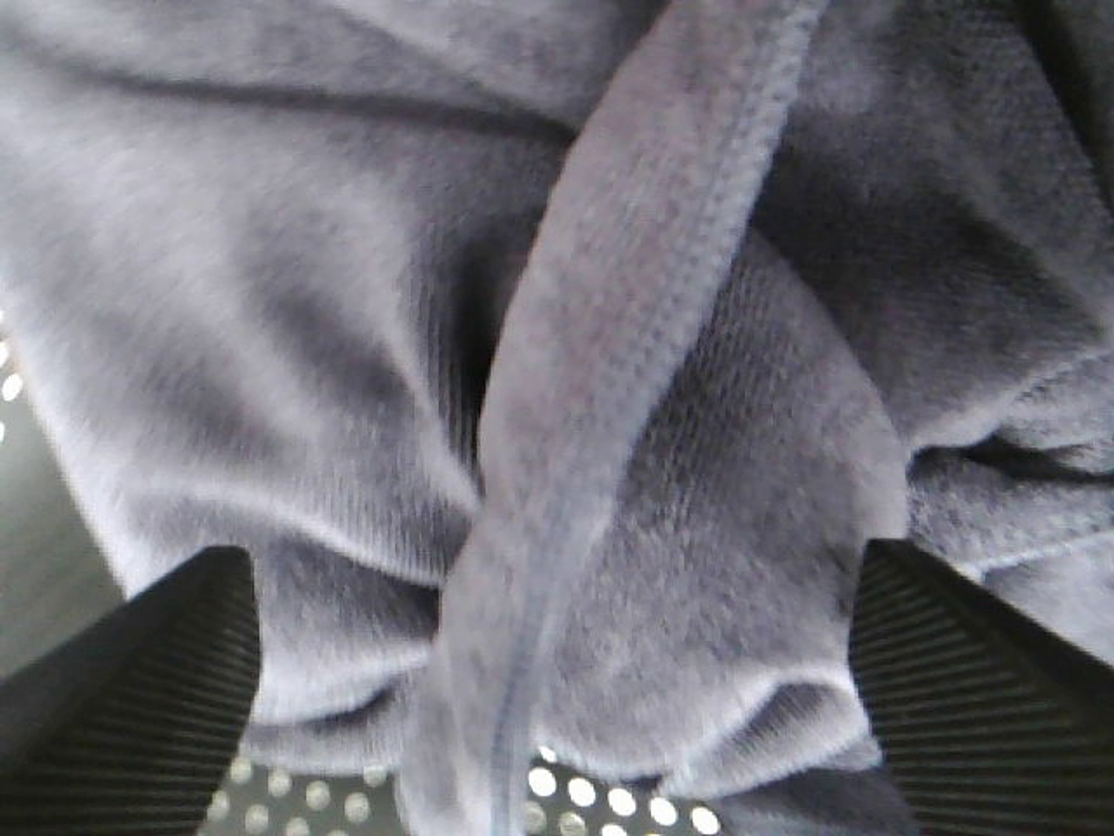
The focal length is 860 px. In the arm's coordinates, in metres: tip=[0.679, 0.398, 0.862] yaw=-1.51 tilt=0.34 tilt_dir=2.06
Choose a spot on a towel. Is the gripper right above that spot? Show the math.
Towel: at (731, 525)
Going straight down, the gripper lands at: (553, 606)
Offset right in the image ≈ 0.021 m
Offset up in the image ≈ 0.001 m
Image right, in the arm's axes = (cos(yaw), sin(yaw)) = (cos(-1.51), sin(-1.51)) = (0.061, -0.998)
Image up, in the arm's axes = (-sin(yaw), cos(yaw)) = (0.998, 0.061)
Move = offset right × image right + offset up × image up = 0.021 × (0.061, -0.998) + 0.001 × (0.998, 0.061) = (0.002, -0.021) m
New position = tip + move = (0.679, 0.398) + (0.002, -0.021) = (0.681, 0.377) m
Length of the move = √(0.002² + (-0.021)²) = 0.021 m
Lined up (within 0.02 m)? 0.021 ≥ 0.02, so no
